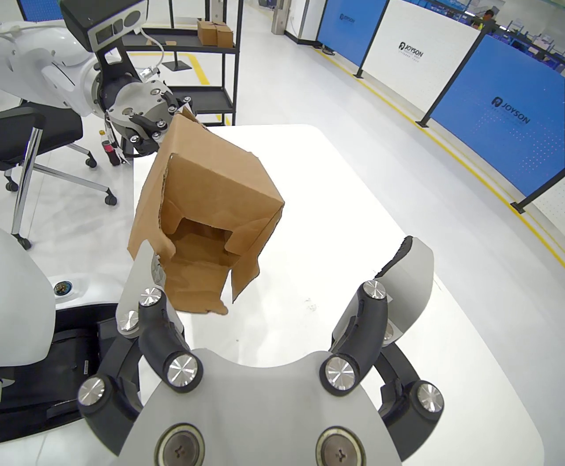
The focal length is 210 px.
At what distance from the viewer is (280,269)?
413mm

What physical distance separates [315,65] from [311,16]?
110.1cm

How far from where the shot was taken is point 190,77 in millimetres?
2211

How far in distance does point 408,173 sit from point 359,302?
2217mm

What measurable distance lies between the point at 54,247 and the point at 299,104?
2368 mm

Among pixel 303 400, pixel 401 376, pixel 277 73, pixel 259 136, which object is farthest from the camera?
pixel 277 73

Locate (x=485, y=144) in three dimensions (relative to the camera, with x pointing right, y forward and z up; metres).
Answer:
(2.309, 1.984, 0.930)

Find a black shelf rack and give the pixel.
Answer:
(221, 52)

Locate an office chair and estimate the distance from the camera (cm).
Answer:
[39,146], 84.0 cm

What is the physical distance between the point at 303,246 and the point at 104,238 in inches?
43.24

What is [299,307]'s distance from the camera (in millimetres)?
376

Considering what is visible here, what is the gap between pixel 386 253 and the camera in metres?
0.469

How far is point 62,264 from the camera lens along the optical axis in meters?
0.991

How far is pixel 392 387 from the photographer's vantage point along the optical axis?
0.076 m

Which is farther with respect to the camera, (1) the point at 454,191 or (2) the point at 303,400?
(1) the point at 454,191

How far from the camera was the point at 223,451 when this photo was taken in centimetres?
4.6

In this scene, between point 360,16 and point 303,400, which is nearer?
point 303,400

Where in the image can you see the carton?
(207, 207)

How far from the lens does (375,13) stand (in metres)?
2.566

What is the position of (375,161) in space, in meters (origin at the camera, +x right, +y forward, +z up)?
(0.981, 1.854, 0.633)
